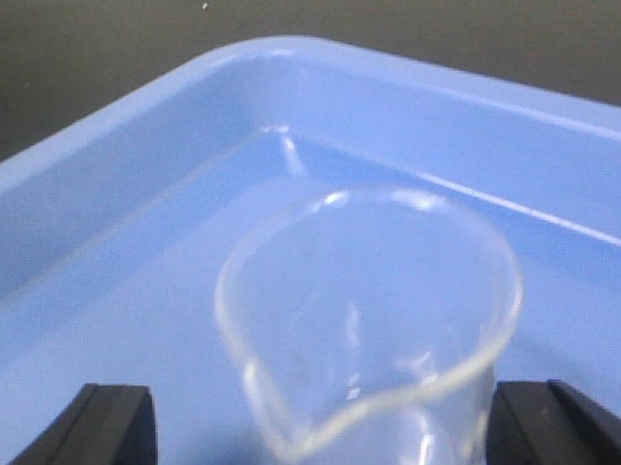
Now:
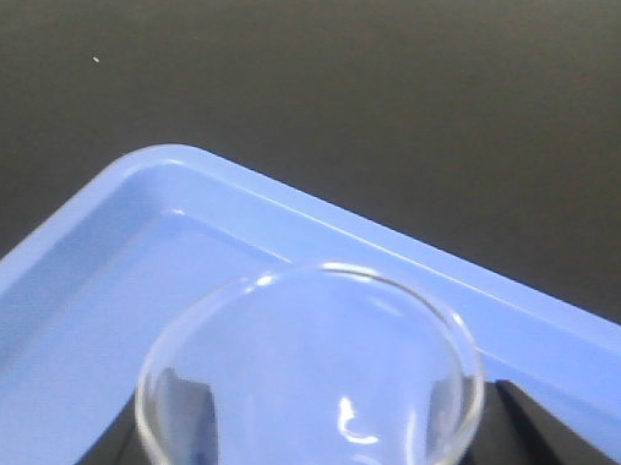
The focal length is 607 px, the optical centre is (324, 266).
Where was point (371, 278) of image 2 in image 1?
moved
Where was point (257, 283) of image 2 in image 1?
moved
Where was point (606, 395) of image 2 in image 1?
out of view
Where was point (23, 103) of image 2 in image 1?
[116, 44]
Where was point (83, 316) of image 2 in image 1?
[137, 246]
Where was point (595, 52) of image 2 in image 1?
out of view
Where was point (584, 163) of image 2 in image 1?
out of view
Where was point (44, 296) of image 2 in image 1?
[84, 206]
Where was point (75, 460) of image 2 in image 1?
hidden
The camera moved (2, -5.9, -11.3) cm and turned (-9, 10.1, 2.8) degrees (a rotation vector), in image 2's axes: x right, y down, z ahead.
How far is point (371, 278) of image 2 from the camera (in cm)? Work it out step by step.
Same point in image 1: it moved, so can't triangulate
Depth by eye: about 11.9 cm
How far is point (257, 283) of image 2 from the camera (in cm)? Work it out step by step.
Same point in image 1: it moved, so can't triangulate
Depth by eye: about 12.3 cm
